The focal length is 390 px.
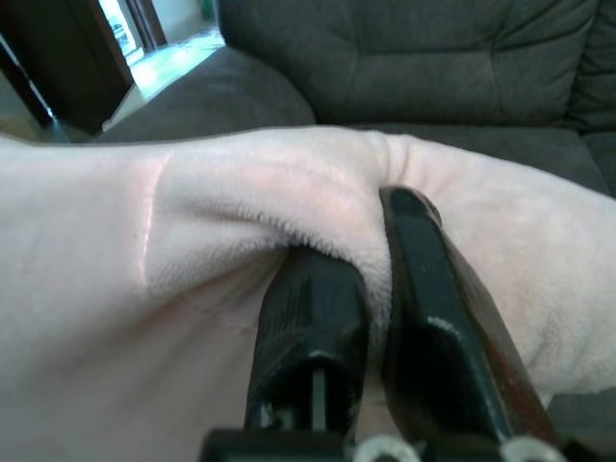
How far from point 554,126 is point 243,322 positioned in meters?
0.760

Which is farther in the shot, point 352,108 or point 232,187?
point 352,108

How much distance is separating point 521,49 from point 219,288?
727 millimetres

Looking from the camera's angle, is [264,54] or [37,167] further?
[264,54]

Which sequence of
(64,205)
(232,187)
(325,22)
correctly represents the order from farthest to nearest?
(325,22) > (64,205) > (232,187)

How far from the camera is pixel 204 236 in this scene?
0.229ft

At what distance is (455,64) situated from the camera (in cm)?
65.6

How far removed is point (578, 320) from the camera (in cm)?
7.2

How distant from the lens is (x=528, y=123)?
0.672 m

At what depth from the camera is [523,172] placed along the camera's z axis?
0.336ft

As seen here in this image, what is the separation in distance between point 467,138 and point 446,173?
0.603 m

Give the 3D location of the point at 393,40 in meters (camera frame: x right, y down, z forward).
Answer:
(0.147, -0.306, 0.664)

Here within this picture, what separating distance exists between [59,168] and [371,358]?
86 millimetres

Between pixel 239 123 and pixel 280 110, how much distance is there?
105mm

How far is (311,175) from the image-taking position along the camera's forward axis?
0.070 metres

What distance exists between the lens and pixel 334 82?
71.3 centimetres

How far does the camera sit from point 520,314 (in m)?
0.073

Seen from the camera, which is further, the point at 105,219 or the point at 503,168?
the point at 503,168

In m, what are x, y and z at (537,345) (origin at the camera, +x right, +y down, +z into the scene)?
(0.043, 0.024, 0.073)

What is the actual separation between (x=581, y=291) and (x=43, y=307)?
109 mm

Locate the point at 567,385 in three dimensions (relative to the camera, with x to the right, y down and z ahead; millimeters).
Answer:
(52, 33, 78)

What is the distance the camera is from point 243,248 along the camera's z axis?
0.221ft

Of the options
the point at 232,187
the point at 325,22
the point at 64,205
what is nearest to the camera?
the point at 232,187
